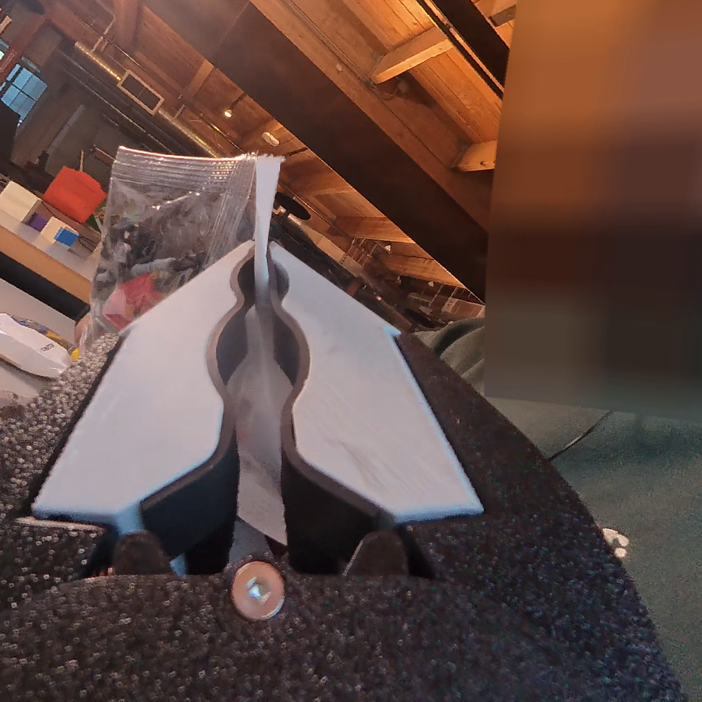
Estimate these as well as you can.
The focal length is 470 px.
Looking at the spot at [363, 6] and the spot at [133, 254], what sits nearer the lens is the spot at [133, 254].
Measured from the camera, the spot at [132, 436] is 2.8 inches away.
Measured from the camera, the closer of the spot at [472, 15] and the spot at [448, 113] is the spot at [472, 15].
The spot at [144, 419] has a depth from the camera of 2.9 inches.
In camera coordinates, the spot at [643, 615] has a depth of 2.6 inches.
